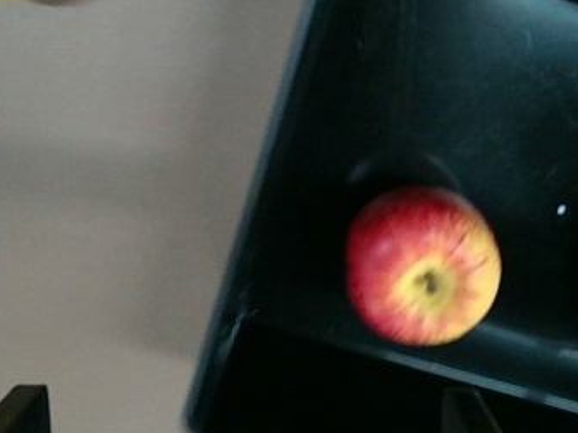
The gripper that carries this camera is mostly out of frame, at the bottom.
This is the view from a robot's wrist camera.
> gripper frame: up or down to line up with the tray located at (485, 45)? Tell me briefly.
It's up in the gripper's frame.
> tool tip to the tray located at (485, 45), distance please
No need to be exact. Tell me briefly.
Roughly 24 centimetres.
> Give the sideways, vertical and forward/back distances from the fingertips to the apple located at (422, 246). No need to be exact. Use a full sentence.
Head 7 centimetres to the right, 2 centimetres up and 13 centimetres forward.
